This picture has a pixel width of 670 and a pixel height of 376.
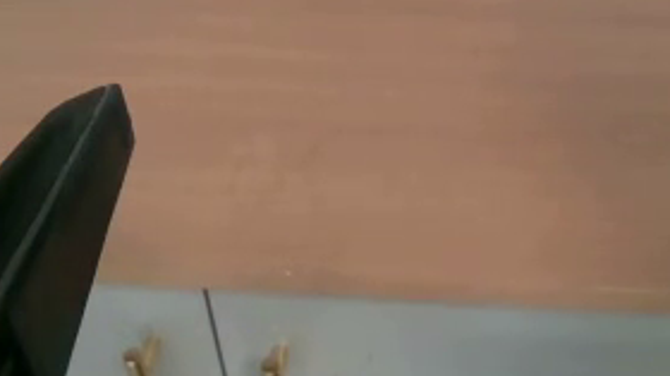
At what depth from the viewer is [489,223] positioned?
0.42 meters

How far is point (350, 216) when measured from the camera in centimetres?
42.3

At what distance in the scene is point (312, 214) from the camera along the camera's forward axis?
42.4cm

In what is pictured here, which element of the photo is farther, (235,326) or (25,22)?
(25,22)

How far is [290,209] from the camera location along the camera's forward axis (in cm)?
42.7

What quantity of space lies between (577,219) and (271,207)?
16.7 cm

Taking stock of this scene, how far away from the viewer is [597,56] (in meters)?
0.52

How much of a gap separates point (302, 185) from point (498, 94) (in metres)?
0.15

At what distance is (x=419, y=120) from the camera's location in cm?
47.7

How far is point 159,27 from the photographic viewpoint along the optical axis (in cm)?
55.8

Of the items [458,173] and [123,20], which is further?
[123,20]

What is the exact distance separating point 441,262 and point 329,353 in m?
0.09

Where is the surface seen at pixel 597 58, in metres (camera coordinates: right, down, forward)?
(0.180, -0.089, 0.520)

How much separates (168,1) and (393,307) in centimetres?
31.7

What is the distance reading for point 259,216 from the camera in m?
0.42

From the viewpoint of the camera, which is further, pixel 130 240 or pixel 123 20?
pixel 123 20

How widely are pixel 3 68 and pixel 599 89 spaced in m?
0.40

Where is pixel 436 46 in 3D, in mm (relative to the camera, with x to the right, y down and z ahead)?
(71, -99, 533)

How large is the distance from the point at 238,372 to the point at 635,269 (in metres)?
0.23

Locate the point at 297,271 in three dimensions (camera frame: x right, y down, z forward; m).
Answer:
(-0.018, 0.041, 0.396)

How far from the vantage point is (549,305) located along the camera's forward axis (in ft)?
1.26
